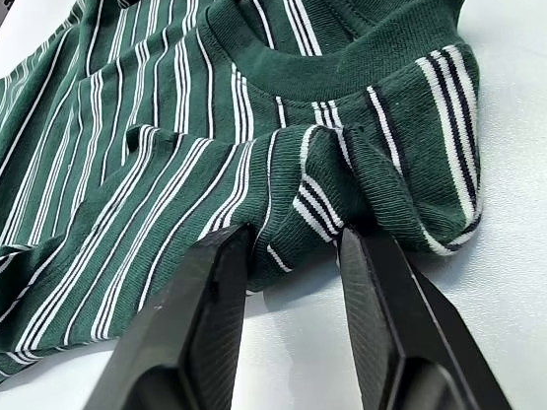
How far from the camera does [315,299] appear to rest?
0.352 feet

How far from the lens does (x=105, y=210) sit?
0.159 m

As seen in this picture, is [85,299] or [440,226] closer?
[440,226]

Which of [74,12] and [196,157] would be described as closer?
[196,157]

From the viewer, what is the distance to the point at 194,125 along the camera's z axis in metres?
0.155

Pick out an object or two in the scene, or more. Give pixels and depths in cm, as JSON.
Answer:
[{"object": "collar", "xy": [342, 57], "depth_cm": 12.0}]

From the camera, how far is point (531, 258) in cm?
8.3

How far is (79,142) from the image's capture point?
0.693 ft

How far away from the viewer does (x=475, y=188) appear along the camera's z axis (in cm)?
8.8

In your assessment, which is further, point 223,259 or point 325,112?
point 325,112

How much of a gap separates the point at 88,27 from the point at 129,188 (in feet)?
0.663

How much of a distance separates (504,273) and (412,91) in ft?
0.193

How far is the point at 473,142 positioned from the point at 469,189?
1.4 centimetres

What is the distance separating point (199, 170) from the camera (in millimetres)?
133

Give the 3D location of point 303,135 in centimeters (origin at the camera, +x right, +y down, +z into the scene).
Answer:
(0.9, -2.1, 9.3)

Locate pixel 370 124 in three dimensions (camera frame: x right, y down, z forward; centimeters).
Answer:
(3.2, -2.7, 10.1)

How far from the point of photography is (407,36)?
104 mm

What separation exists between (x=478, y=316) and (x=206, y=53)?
6.66 inches
